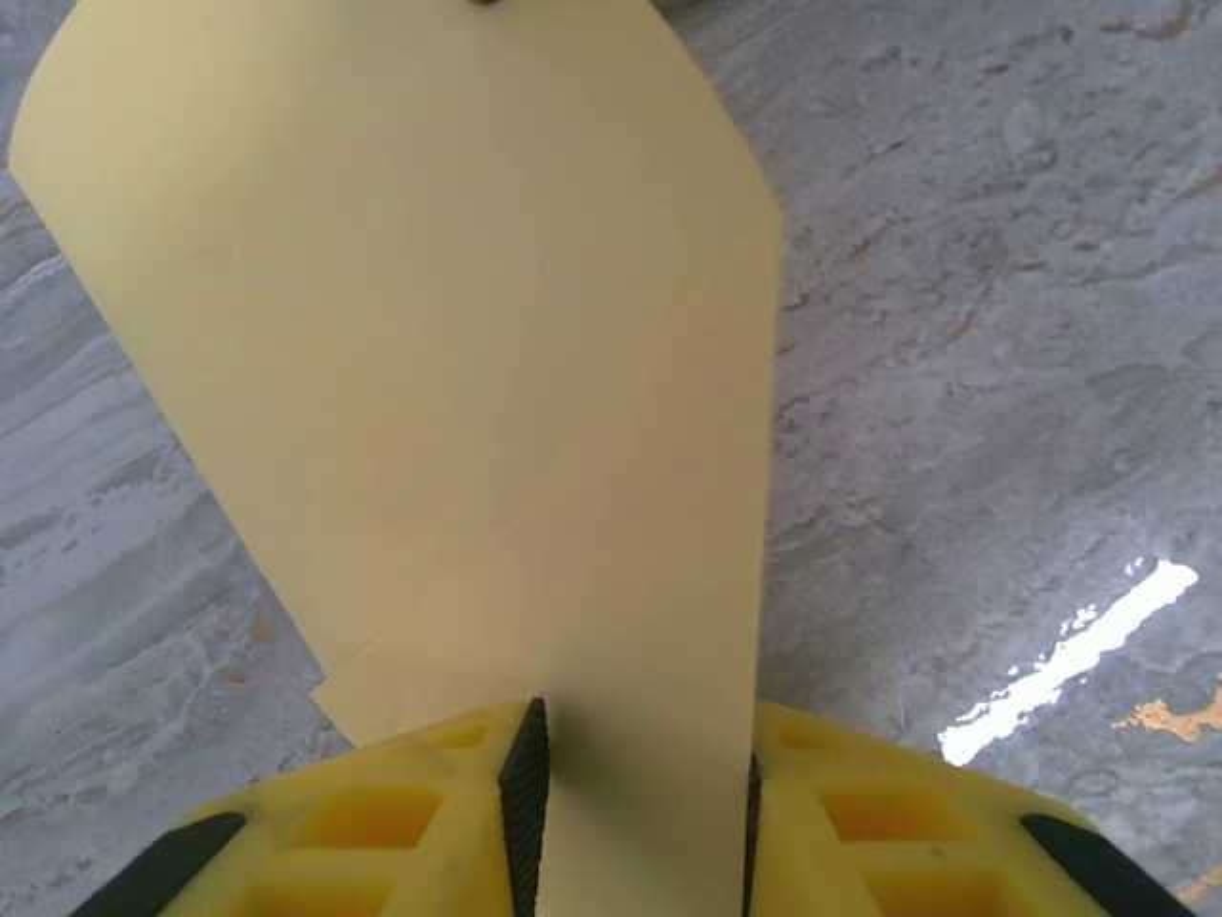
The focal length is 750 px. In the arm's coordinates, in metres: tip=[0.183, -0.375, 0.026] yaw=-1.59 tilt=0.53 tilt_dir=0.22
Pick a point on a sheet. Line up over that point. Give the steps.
Sheet: at (440, 383)
Spot straight below the gripper: (639, 723)
Error right in the picture ~ -0.029 m
Error up in the picture ~ 0.047 m
Picture right, in the arm's axes = (cos(yaw), sin(yaw)) = (cos(-1.59), sin(-1.59)) = (-0.019, -1.000)
Picture up, in the arm's axes = (-sin(yaw), cos(yaw)) = (1.000, -0.019)
Move = error right * picture right + error up * picture up = -0.029 * (-0.019, -1.000) + 0.047 * (1.000, -0.019) = (0.048, 0.028) m
Goal = tip + move = (0.183, -0.375) + (0.048, 0.028) = (0.231, -0.347) m
Distance to move = sqrt(0.048**2 + 0.028**2) = 0.056 m
Already lined up (within 0.02 m)? 0.056 >= 0.02, so no
